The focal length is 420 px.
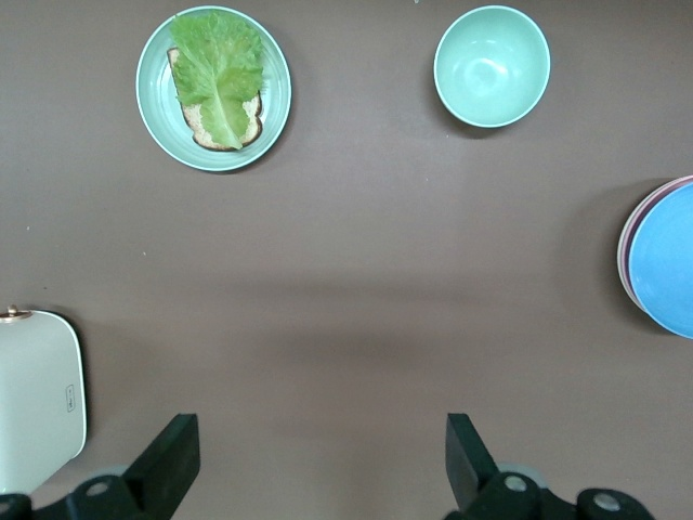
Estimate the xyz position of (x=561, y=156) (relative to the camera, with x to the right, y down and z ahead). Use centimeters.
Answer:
(27.6, -14.1, 54.5)

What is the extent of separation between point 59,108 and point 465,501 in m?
0.675

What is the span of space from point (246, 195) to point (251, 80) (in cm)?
14.6

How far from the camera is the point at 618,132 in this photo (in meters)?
0.537

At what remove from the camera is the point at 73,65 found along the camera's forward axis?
1.812ft

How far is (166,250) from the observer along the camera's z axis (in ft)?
1.925

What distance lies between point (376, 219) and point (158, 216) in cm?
30.1

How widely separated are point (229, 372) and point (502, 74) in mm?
546

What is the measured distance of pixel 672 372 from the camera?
0.584 m

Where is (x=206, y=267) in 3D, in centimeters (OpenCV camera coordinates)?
(-20.2, 0.3, 58.8)

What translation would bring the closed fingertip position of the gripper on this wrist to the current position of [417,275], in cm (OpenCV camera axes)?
(10.3, -4.7, 41.2)

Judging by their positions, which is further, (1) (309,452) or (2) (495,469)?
(1) (309,452)

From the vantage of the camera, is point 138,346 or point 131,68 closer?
point 131,68

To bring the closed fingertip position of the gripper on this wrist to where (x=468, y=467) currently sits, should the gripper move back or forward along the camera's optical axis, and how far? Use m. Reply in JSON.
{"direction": "back", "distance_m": 0.045}

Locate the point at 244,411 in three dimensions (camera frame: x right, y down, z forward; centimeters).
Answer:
(-15.7, 21.7, 62.0)

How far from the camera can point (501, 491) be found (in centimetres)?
10.1

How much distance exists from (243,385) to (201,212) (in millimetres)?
255

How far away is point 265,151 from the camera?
1.783 ft

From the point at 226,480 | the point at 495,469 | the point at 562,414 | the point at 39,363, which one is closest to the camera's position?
the point at 495,469

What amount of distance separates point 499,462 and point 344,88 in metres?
0.571

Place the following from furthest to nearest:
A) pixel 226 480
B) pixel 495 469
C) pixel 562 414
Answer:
pixel 226 480 > pixel 562 414 > pixel 495 469

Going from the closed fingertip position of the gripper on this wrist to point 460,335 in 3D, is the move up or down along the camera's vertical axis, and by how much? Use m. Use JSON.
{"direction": "down", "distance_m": 0.037}

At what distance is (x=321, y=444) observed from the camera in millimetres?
623

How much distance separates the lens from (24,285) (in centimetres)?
60.4

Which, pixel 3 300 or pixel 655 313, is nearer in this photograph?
pixel 655 313

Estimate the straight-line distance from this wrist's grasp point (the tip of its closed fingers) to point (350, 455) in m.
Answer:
0.510

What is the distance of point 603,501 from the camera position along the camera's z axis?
9.5cm
